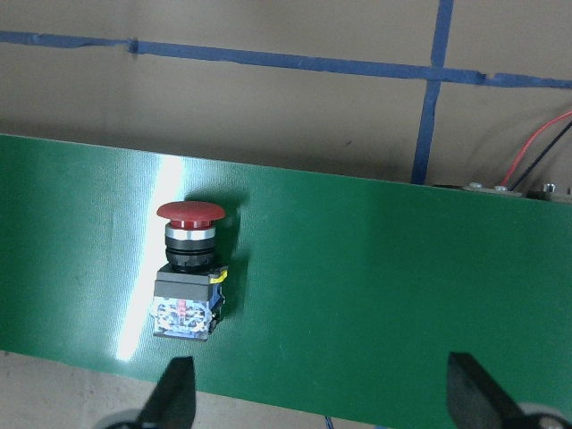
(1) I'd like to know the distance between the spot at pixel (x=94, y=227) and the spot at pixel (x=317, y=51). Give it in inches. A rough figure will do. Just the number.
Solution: 8
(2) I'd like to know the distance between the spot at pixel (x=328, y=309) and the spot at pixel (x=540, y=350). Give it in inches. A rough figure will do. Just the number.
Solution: 5
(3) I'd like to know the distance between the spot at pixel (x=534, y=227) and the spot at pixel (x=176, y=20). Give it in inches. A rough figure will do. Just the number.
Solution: 12
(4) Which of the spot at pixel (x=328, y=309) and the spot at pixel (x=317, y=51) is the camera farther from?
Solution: spot at pixel (x=317, y=51)
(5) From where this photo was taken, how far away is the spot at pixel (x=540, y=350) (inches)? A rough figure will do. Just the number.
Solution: 10
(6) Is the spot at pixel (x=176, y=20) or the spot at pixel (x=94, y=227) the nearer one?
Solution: spot at pixel (x=94, y=227)
